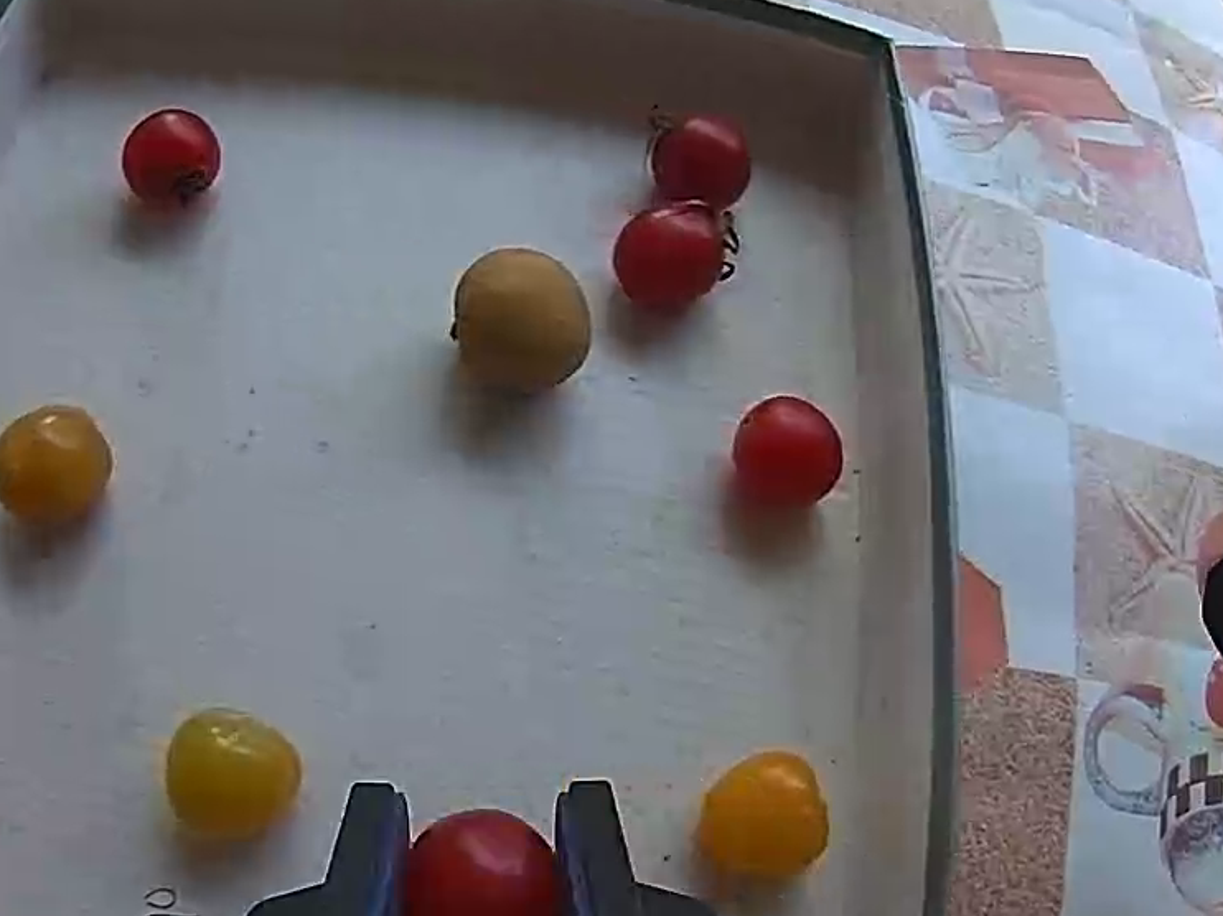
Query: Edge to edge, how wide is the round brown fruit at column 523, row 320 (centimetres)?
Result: 2.5 cm
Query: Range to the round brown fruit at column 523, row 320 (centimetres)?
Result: 18.0 cm
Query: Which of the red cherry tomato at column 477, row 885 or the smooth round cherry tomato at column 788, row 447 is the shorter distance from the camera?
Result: the red cherry tomato
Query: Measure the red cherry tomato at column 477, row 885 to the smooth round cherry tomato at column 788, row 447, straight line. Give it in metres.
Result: 0.111 m
